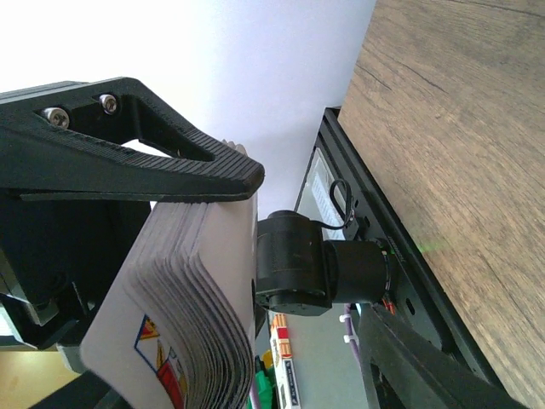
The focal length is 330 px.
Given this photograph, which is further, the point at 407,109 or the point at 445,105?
the point at 407,109

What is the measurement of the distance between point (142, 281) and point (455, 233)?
0.839 feet

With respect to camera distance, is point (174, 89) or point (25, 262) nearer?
point (25, 262)

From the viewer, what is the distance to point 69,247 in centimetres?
12.7

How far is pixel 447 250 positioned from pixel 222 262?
24.3cm

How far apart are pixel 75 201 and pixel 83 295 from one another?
0.139 feet

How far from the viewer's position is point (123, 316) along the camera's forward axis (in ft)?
0.209

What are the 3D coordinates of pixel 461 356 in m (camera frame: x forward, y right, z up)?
(0.244, 0.141, -0.113)

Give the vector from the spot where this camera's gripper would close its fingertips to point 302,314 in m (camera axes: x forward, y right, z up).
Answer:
(0.216, 0.028, -0.069)

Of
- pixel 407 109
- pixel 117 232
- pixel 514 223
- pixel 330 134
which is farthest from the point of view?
pixel 330 134

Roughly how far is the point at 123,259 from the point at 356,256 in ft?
0.714

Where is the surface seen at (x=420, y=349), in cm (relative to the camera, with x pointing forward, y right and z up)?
(6.4, 2.9, -2.8)

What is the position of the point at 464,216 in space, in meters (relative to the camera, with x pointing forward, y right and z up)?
(0.250, 0.147, -0.009)

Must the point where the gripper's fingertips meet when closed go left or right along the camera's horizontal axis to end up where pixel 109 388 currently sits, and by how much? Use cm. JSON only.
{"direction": "left", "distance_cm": 2.8}

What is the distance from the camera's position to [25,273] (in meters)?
0.113

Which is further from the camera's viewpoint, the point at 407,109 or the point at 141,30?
the point at 141,30

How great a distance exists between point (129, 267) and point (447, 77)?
297 millimetres

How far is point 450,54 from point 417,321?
0.224m

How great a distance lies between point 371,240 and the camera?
345 millimetres

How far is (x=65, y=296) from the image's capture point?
5.42 inches

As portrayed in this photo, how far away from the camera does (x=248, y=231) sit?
9.7 centimetres

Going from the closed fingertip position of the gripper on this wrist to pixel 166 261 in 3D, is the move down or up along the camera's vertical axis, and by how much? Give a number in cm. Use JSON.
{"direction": "up", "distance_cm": 2.3}

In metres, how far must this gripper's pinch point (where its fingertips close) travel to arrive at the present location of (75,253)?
0.087

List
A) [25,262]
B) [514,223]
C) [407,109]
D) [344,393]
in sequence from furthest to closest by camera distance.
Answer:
[344,393] > [407,109] > [514,223] > [25,262]

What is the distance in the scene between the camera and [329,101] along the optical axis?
543 millimetres

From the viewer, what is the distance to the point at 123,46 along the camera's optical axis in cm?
44.4

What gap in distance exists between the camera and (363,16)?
0.464m
